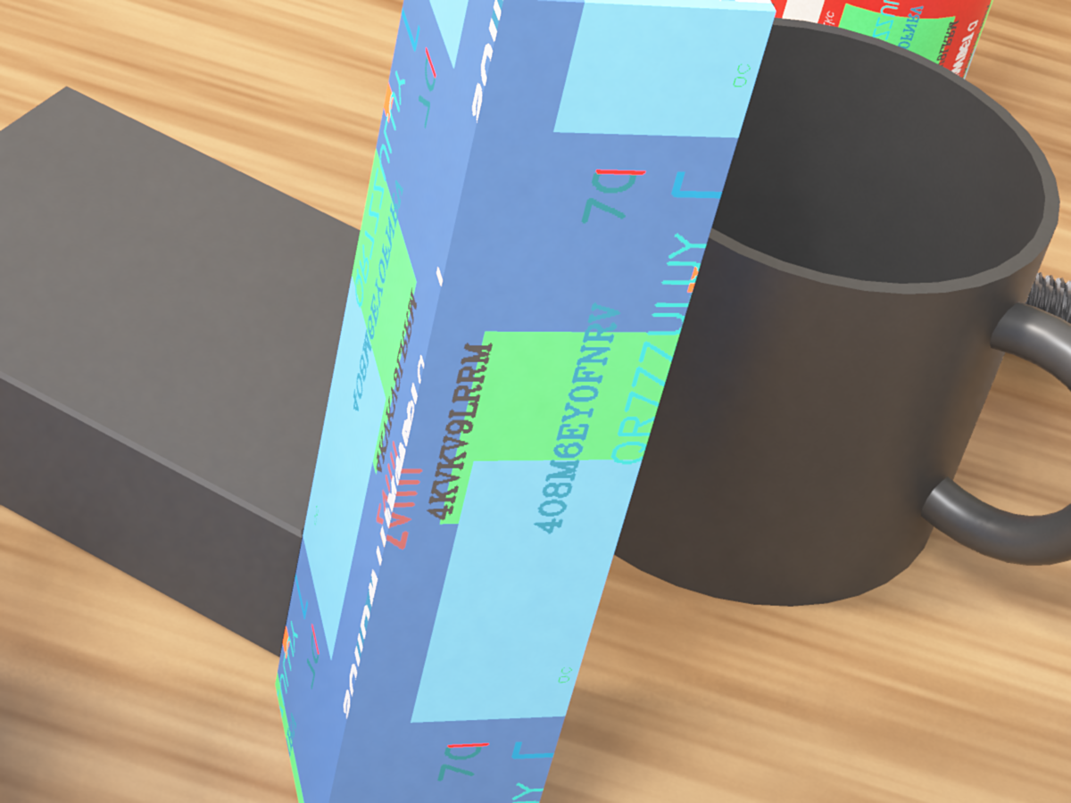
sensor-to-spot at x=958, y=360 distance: 48 centimetres
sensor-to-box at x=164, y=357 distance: 48 centimetres
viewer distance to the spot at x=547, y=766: 43 centimetres
